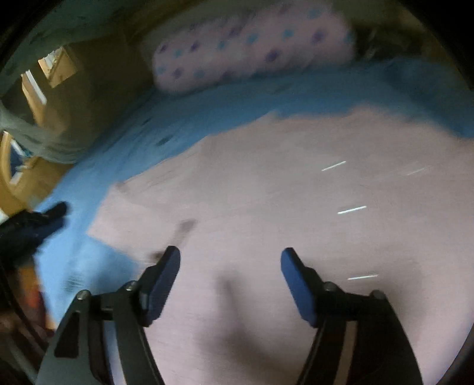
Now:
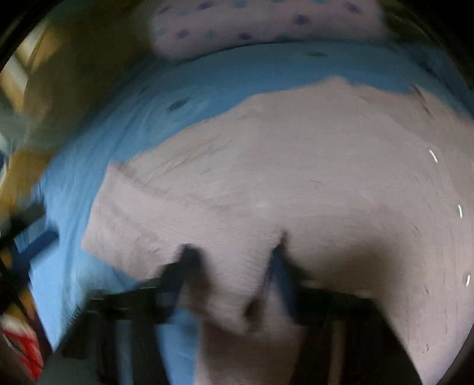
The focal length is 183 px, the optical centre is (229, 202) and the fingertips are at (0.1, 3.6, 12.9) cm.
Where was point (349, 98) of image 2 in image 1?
[266, 132]
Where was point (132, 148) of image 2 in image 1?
[129, 172]
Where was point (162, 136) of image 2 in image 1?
[149, 165]
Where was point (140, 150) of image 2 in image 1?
[134, 174]
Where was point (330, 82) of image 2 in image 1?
[260, 120]
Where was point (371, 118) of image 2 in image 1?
[277, 147]
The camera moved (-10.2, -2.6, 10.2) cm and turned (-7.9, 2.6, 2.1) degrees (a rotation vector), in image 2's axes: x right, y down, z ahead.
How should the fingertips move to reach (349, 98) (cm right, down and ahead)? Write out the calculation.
Match in image 1: (266, 132)
Lens distortion: too large to triangulate
Depth by eye ≈ 15.9 cm
Right of the camera ≈ 14.6 cm
Down from the camera ≈ -12.7 cm
From the fingertips = (right, down, depth) − fingertips = (14.6, -12.7, 15.9) − (0.1, 3.6, 12.9) = (14.5, -16.3, 3.0) cm
Would the fingertips close on that exact spot? no
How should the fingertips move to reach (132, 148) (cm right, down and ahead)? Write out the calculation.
Match in image 1: (129, 172)
Lens distortion: too large to triangulate
Depth by eye ≈ 27.9 cm
Right of the camera ≈ -17.1 cm
Down from the camera ≈ -9.6 cm
From the fingertips = (right, down, depth) − fingertips = (-17.1, -9.6, 27.9) − (0.1, 3.6, 12.9) = (-17.2, -13.2, 15.0) cm
Would the fingertips close on that exact spot? no
